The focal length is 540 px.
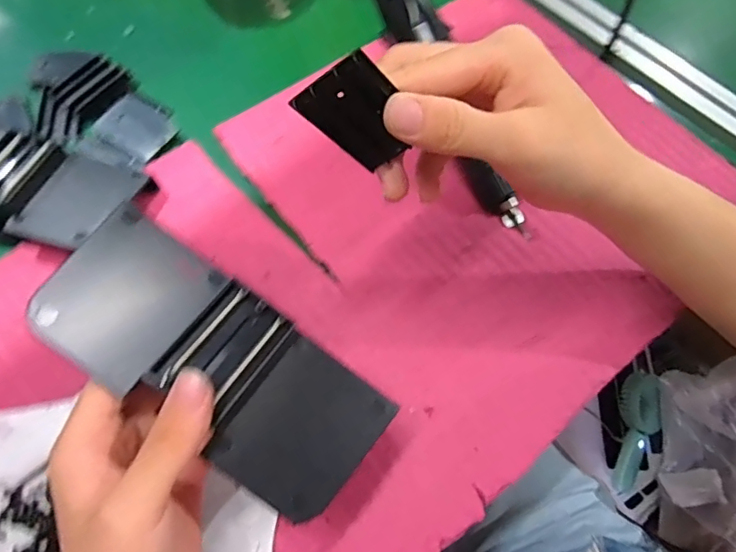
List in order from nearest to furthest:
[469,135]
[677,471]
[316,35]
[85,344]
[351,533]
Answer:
[469,135] → [85,344] → [351,533] → [316,35] → [677,471]

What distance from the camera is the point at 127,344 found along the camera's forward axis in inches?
9.79

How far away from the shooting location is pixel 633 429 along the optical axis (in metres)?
0.906

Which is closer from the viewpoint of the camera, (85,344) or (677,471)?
(85,344)

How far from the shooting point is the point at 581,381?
0.333 metres

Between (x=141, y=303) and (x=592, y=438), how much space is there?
887mm

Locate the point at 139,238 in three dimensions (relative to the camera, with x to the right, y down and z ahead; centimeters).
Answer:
(-11.1, -1.8, 26.5)

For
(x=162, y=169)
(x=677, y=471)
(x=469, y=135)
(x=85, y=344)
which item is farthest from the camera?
(x=677, y=471)

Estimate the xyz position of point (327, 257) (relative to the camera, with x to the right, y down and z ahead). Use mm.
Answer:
(-28, -13, 368)

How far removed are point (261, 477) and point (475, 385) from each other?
146mm

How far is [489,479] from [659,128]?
1.027ft

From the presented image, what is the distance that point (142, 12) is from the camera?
0.485 m

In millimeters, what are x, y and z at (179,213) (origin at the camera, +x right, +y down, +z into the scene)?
(-132, -44, 383)

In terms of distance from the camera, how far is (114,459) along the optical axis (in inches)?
9.13

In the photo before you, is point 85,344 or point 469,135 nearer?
point 469,135

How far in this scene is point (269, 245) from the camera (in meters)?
0.372

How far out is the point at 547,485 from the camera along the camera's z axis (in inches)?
19.96

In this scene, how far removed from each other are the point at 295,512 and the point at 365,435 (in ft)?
0.151

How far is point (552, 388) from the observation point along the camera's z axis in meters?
0.330

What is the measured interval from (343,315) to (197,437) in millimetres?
146

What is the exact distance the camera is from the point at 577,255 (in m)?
0.367

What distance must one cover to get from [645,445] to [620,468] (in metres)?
0.066

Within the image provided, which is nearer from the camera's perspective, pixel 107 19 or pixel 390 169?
pixel 390 169
